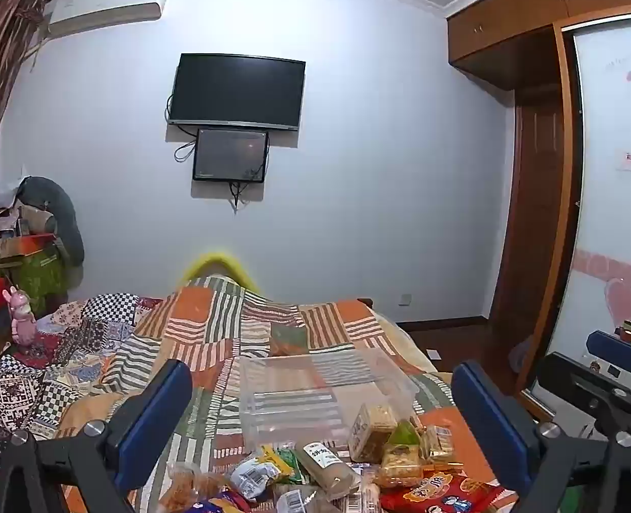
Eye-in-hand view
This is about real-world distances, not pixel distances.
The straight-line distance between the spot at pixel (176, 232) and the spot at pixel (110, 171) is 0.56 meters.
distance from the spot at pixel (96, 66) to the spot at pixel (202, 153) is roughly 1.00 meters
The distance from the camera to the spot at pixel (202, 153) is 1.54 meters.
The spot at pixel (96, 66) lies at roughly 1.29 meters from the camera.
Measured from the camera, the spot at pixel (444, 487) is 0.25 meters away.
